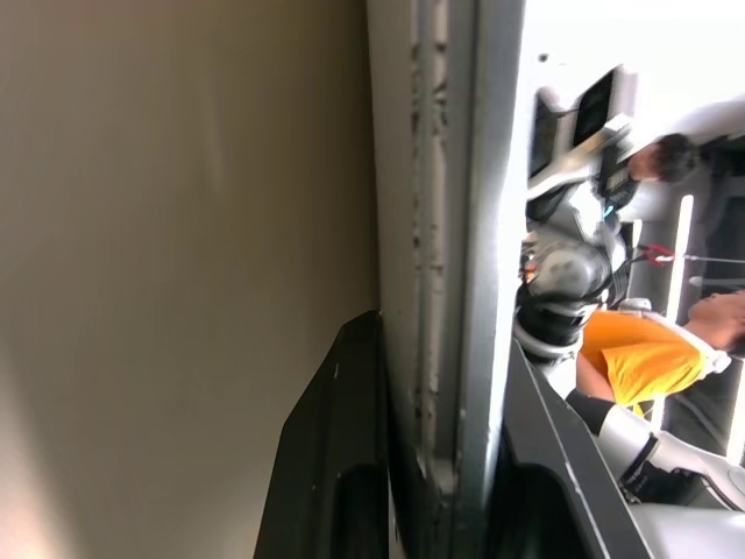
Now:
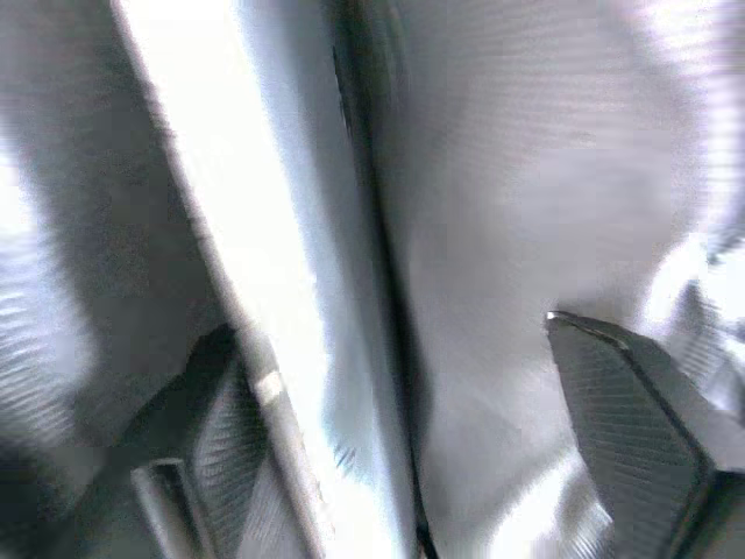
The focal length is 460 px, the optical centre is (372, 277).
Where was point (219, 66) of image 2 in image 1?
out of view
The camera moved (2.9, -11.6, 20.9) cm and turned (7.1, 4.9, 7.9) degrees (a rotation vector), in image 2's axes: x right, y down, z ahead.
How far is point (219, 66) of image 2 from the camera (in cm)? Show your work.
Match in image 1: out of view, so can't triangulate
Depth: about 6.3 cm
